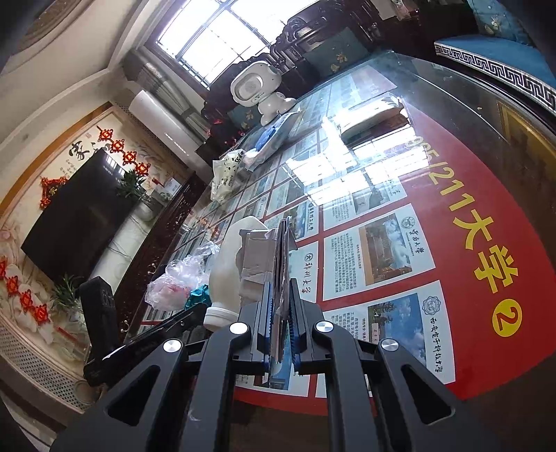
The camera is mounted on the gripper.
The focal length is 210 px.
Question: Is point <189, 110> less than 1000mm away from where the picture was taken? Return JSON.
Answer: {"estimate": false}

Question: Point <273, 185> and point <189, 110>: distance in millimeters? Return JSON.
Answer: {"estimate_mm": 2495}

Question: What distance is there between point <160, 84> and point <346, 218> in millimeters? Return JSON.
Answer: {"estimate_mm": 2827}

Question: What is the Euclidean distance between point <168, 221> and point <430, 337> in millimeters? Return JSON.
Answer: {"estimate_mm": 1894}

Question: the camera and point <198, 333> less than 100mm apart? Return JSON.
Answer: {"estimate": false}

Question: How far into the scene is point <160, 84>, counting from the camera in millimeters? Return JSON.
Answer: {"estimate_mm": 1821}

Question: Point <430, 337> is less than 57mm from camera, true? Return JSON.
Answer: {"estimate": false}

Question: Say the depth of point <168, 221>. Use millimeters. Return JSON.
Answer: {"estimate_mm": 1674}

